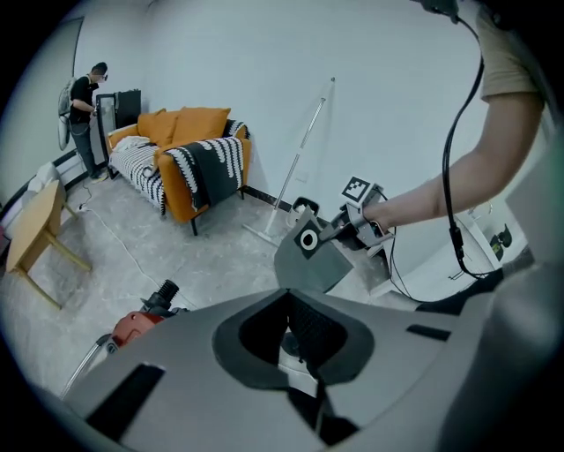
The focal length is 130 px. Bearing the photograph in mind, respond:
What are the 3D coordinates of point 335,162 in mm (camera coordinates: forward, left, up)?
(876, -360, 454)

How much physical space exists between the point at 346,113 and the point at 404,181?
2.058 feet

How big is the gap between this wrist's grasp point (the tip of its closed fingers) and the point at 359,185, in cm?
26.0

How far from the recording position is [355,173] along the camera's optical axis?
866 mm

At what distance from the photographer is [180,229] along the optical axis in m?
0.818

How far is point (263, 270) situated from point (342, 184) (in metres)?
0.831

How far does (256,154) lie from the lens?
103.4 cm

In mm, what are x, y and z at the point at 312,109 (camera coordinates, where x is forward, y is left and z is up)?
(710, -180, 767)

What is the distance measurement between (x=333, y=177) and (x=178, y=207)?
3.380ft

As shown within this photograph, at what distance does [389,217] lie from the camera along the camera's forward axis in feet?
0.772

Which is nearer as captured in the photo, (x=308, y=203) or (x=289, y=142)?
(x=289, y=142)

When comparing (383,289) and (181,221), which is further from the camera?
(383,289)

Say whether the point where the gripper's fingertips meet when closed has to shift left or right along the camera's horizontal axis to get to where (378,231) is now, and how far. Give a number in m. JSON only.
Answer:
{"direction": "right", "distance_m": 0.189}

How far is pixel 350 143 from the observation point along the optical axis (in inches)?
30.09

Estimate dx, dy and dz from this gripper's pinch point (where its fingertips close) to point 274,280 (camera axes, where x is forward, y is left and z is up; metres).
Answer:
(0.656, 0.071, -0.272)

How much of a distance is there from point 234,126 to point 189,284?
1.087m

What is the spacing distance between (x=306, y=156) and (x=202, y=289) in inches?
42.75

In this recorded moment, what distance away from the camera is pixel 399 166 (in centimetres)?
71.6

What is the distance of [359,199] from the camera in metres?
0.258

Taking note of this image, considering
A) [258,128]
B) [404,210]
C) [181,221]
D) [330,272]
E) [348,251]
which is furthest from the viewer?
[348,251]

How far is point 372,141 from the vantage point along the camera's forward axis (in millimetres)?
703

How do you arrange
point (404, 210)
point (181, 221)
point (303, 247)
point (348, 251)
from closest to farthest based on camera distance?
point (404, 210) → point (303, 247) → point (181, 221) → point (348, 251)

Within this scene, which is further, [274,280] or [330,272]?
[274,280]

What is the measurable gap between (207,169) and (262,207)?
656 millimetres

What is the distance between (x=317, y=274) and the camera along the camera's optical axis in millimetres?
351

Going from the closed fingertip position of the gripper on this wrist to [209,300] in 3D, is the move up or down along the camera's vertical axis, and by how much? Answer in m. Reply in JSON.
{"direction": "down", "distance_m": 0.330}

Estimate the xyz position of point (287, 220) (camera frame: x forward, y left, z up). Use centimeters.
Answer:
(101.3, -2.0, 4.4)
